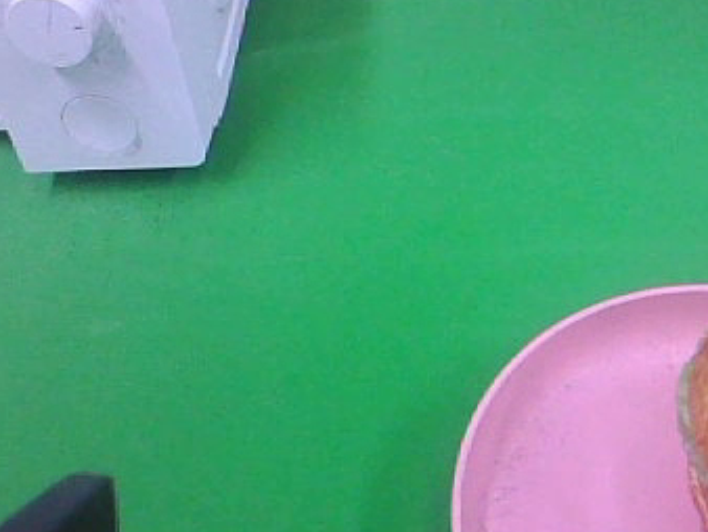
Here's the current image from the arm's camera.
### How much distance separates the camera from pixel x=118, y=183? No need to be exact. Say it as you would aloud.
Fifty-five centimetres

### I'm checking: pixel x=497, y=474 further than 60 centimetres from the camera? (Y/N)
N

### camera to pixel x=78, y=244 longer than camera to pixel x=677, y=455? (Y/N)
Y

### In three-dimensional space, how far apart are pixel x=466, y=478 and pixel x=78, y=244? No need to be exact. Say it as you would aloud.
Twenty-five centimetres

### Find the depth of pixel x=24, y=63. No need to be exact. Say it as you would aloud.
Forty-nine centimetres

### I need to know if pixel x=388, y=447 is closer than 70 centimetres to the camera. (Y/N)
Y

